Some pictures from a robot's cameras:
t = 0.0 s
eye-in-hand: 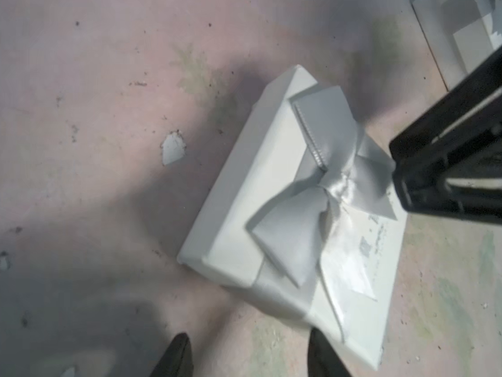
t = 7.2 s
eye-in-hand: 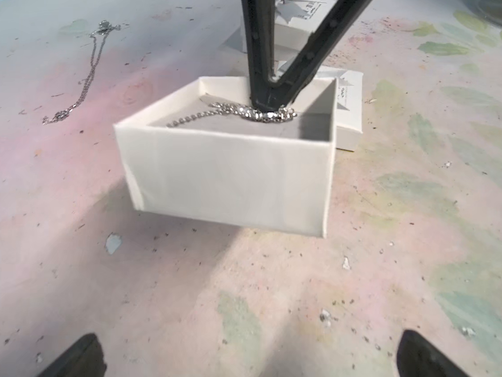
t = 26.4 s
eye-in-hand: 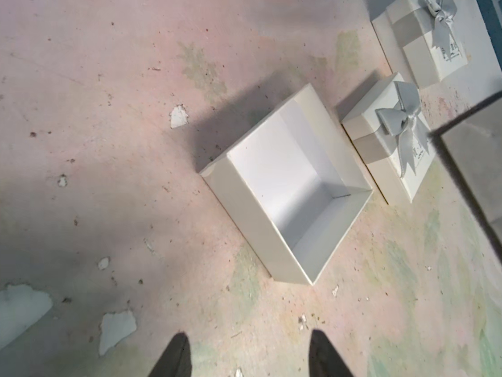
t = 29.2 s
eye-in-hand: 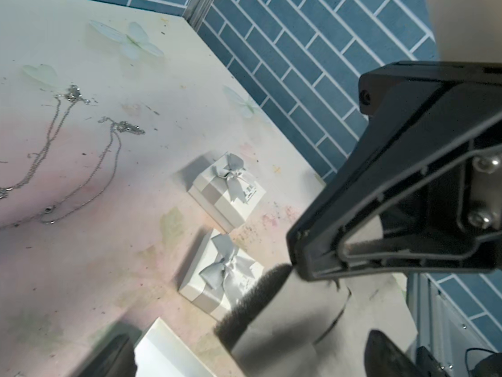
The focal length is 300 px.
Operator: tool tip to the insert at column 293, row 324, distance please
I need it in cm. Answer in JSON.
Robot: {"answer_cm": 1.5}
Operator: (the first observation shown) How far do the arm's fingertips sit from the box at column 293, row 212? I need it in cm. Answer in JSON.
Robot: {"answer_cm": 3.9}
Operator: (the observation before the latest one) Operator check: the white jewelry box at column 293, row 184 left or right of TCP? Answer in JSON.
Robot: {"answer": "right"}
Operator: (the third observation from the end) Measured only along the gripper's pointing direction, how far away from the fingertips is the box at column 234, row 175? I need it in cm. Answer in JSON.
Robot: {"answer_cm": 1.4}
